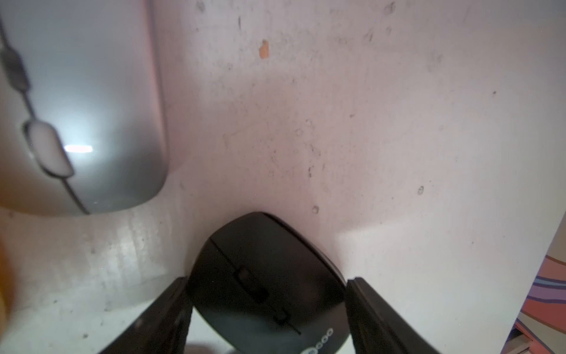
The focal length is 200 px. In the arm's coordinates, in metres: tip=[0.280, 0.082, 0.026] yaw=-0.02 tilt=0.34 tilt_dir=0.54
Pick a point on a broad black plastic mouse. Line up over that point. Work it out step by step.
Broad black plastic mouse: pixel (293, 309)
Spot straight below the gripper: (275, 289)
Offset right in the picture ~ 0.007 m
Offset up in the picture ~ -0.006 m
Picture right, in the arm's axes = (cos(yaw), sin(yaw)) = (cos(-0.02), sin(-0.02)) = (1.000, -0.020)
Picture up, in the arm's axes = (-sin(yaw), cos(yaw)) = (0.020, 1.000)
Move = offset right * picture right + offset up * picture up = 0.007 * (1.000, -0.020) + (-0.006) * (0.020, 1.000) = (0.007, -0.006) m
Target = tip + move = (0.280, 0.082) + (0.007, -0.006) = (0.287, 0.076) m
Length of the move = sqrt(0.007**2 + (-0.006)**2) = 0.009 m
Lined up before moving (within 0.02 m)? 0.009 < 0.02, so yes
